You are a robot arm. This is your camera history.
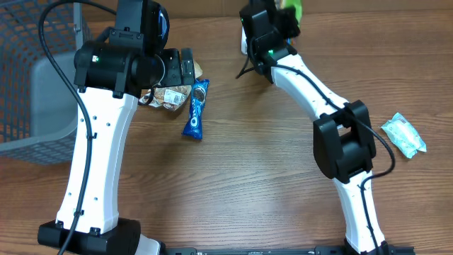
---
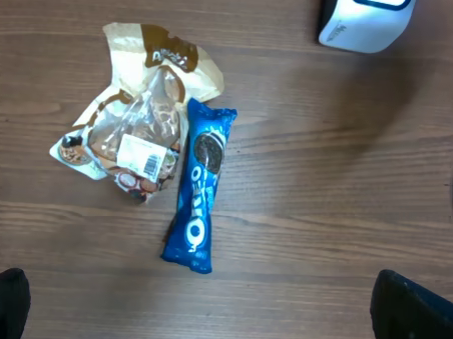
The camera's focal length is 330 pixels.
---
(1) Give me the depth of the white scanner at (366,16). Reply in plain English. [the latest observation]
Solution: The distance between the camera and the white scanner at (366,16) comes out to 0.388 m.
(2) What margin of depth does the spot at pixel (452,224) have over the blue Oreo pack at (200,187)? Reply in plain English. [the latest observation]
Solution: The front-to-back separation from the blue Oreo pack at (200,187) back to the spot at pixel (452,224) is 0.091 m.
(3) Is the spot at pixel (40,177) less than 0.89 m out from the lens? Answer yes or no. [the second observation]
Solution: yes
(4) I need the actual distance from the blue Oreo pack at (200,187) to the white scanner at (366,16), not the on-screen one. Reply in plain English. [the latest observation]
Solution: A string stretched from the blue Oreo pack at (200,187) to the white scanner at (366,16) would measure 0.273 m.
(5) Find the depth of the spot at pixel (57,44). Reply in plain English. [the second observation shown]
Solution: The estimated depth of the spot at pixel (57,44) from the camera is 0.387 m.
